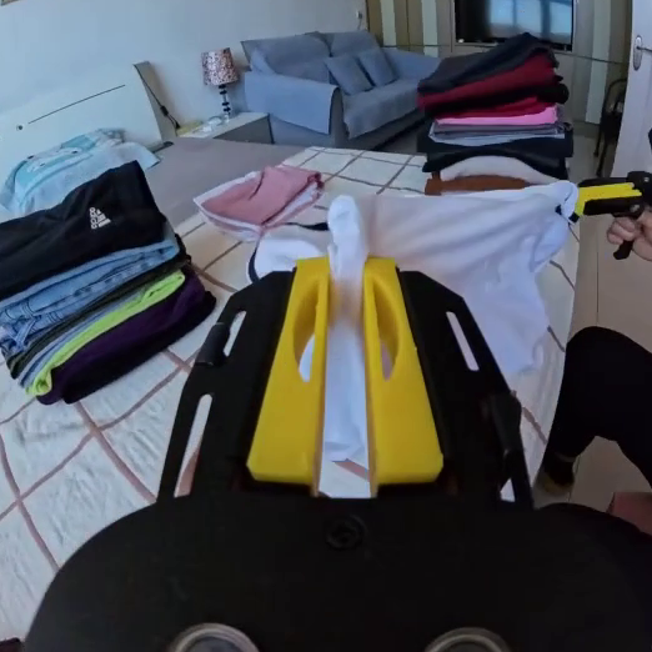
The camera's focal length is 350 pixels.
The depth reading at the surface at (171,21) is 1.75 m.
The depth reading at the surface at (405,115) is 2.78 m.
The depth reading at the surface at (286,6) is 2.36 m.
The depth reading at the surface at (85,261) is 0.50 m.
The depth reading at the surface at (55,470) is 0.48 m.
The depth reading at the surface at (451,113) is 0.73 m.
